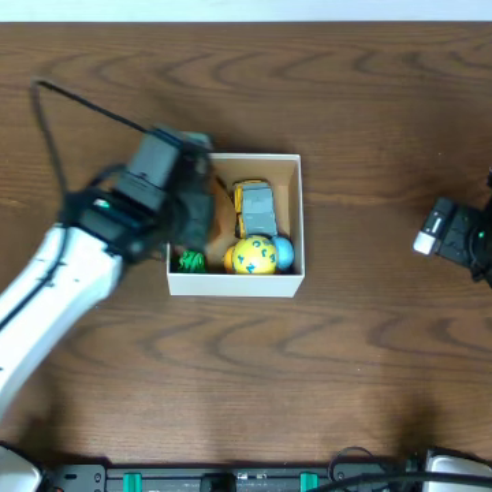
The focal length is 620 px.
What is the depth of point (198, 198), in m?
0.696
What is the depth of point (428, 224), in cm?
72.6
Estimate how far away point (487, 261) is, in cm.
65.4
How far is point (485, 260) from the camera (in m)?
0.655
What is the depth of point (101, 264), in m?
0.508
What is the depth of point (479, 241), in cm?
66.4
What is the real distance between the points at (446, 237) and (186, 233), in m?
0.293
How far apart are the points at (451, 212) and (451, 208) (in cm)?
0.5
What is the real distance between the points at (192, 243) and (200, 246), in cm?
1.0
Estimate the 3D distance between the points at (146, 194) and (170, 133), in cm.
6.1
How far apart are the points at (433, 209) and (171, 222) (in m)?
0.314
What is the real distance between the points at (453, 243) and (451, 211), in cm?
4.4
